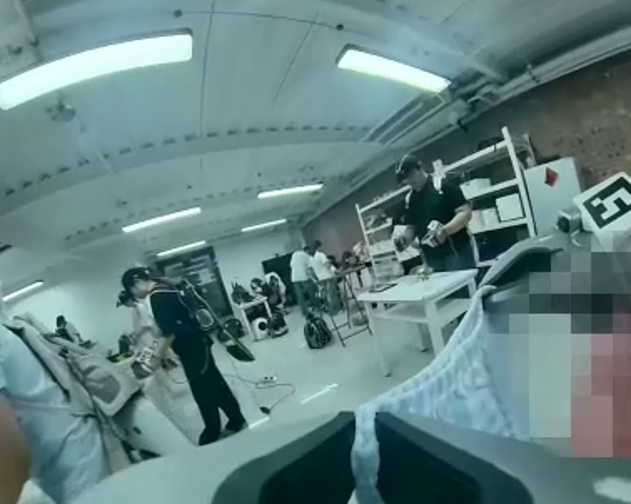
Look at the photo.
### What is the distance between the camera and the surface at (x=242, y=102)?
The surface at (x=242, y=102) sits about 243.4 centimetres away.

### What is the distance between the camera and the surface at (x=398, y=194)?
The surface at (x=398, y=194) sits about 377.2 centimetres away.

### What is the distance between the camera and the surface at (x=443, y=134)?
The surface at (x=443, y=134) sits about 338.0 centimetres away.

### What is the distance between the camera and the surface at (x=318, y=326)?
The surface at (x=318, y=326) sits about 338.5 centimetres away.

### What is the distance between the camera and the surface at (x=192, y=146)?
The surface at (x=192, y=146) sits about 277.5 centimetres away.

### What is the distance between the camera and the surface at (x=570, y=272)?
The surface at (x=570, y=272) sits about 16.5 centimetres away.

